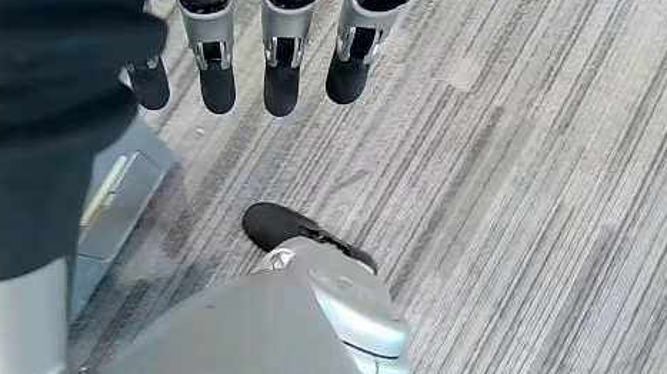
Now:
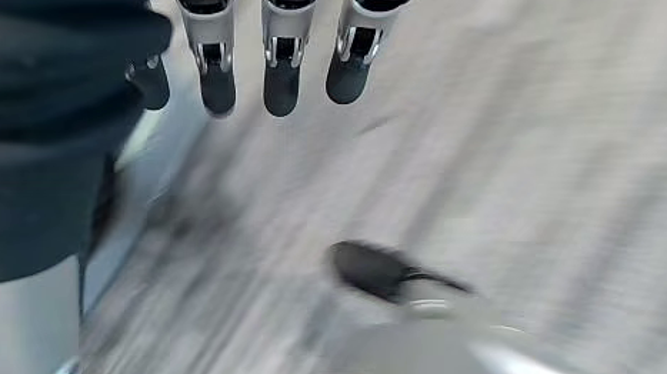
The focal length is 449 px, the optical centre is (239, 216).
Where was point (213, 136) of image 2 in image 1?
[156, 202]
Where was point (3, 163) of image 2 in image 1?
on the gripper
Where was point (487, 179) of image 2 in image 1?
[440, 243]
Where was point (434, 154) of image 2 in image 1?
[388, 220]
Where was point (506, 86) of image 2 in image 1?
[448, 152]
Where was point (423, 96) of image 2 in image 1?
[372, 161]
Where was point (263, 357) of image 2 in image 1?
out of view
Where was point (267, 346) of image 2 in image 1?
out of view
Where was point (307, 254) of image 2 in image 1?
hidden
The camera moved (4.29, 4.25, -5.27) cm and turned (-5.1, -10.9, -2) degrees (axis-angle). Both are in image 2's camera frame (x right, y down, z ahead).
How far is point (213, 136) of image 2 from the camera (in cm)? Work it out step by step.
Match in image 1: (156, 202)
Lens distortion: small
With the camera's turn undone = (156, 202) rotated by (5.1, 10.9, 2) degrees = (243, 161)
Disparity in x = 243 - 213 = 30 px
Pixels from centre = 243 - 239 = 4 px
Depth = (focal length * move right - pixels from centre * move ahead) / disparity = (449 * 4.29 - 4 * (-5.27)) / 30 = (1926.21 - (-21.08)) / 30 = 1947.29 / 30 = 64.9 cm
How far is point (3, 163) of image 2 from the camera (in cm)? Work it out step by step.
Match in image 1: it moves with the camera, so can't triangulate
Estimated depth ~ 4.8 cm
